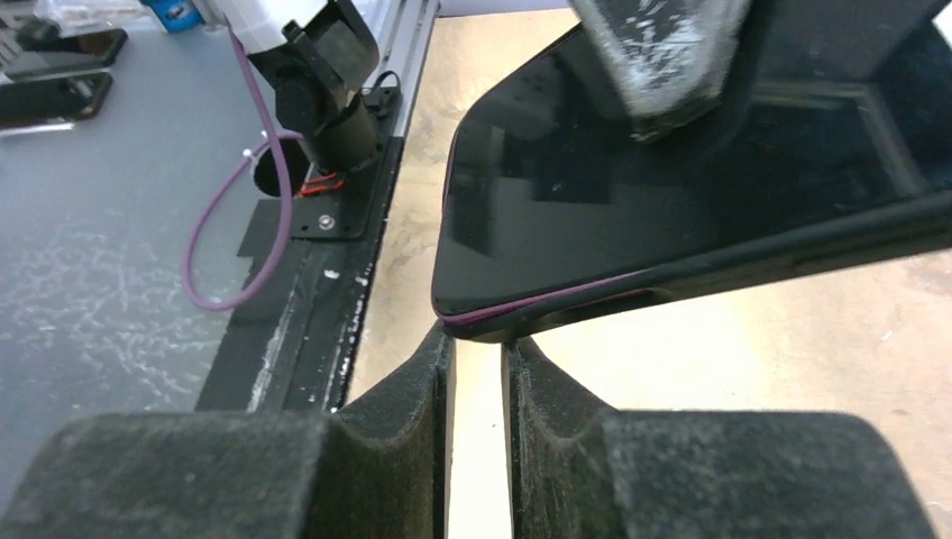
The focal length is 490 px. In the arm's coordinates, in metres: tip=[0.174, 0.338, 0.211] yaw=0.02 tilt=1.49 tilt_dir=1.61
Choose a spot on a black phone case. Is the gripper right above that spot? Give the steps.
Black phone case: pixel (786, 253)
Going straight down, the gripper lands at: (480, 327)
Offset right in the image: about 0.053 m
Offset up in the image: about -0.031 m (measured parallel to the ground, though from here the point appears above the landing spot)
Image right, in the arm's axes = (cos(yaw), sin(yaw)) = (cos(0.02), sin(0.02)) = (1.000, 0.020)
Image up, in the arm's axes = (-sin(yaw), cos(yaw)) = (-0.020, 1.000)
Move = offset right * image right + offset up * image up = 0.053 * (1.000, 0.020) + (-0.031) * (-0.020, 1.000) = (0.054, -0.030) m
Goal = tip + move = (0.174, 0.338) + (0.054, -0.030) = (0.228, 0.308) m
Distance to move = sqrt(0.054^2 + (-0.030)^2) = 0.062 m
Lined up (within 0.02 m)? 0.062 >= 0.02, so no
